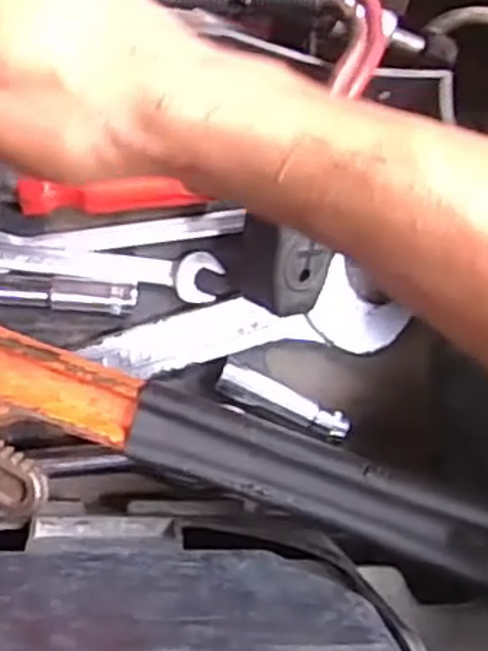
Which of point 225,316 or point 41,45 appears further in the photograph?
point 225,316

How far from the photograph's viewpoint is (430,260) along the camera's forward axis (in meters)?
0.230

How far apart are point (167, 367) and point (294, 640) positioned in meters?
0.170

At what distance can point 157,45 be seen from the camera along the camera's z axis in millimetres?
251

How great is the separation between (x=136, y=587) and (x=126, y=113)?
0.148 metres

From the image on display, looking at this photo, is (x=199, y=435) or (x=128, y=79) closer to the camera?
(x=128, y=79)

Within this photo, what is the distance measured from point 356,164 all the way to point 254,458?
12.5 centimetres

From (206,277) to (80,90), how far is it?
16.0 cm

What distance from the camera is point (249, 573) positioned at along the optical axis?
0.295 metres

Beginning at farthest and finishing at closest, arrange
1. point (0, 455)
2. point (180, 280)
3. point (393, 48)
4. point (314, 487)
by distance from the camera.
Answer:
point (393, 48) > point (180, 280) > point (0, 455) > point (314, 487)

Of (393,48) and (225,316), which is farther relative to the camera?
(393,48)

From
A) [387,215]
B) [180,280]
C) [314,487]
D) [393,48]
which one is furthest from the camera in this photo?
[393,48]

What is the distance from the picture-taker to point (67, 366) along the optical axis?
0.326 m

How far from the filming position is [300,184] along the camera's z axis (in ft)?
0.775

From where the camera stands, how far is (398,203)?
228 mm

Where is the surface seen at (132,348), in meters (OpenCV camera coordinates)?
(-0.051, 0.010, 0.389)

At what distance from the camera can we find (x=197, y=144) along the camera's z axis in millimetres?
242

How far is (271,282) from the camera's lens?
1.179ft

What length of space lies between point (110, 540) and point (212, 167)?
0.170 metres

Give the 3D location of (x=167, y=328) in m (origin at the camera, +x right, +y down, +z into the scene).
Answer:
(-0.035, 0.001, 0.394)

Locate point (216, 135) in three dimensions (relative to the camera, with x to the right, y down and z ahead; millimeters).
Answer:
(-8, -53, 238)

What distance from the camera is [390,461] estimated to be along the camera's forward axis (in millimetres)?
407

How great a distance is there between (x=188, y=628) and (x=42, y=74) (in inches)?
6.50
